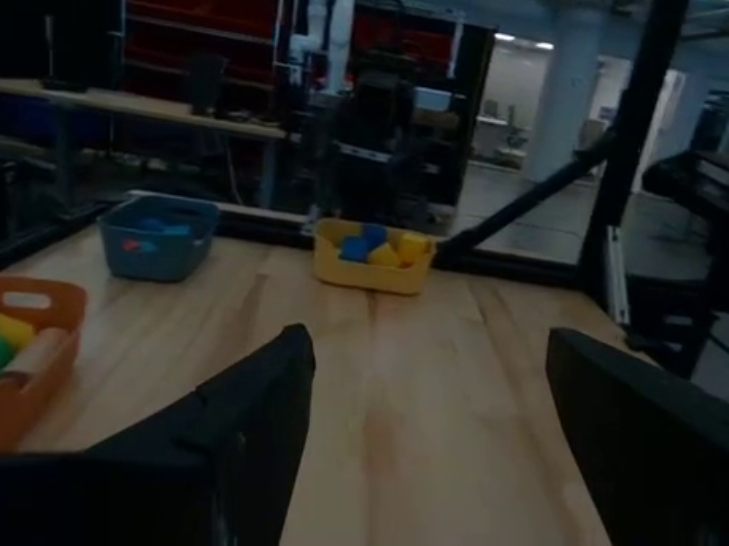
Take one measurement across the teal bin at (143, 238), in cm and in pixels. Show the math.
Real size ≈ 11.4 cm
Edges: (102, 233), (210, 243)
Size in the image = sqrt((210 - 102)^2 + (243 - 233)^2) = 108 px
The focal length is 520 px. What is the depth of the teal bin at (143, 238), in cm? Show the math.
Depth = focal length * real size / size in the image = 520 * 11.4 / 108 = 54.9 cm
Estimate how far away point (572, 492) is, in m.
0.358
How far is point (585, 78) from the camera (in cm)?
396.1
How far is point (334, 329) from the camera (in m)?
0.530
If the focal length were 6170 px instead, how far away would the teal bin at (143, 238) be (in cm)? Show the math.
Depth = focal length * real size / size in the image = 6170 * 11.4 / 108 = 651.3 cm
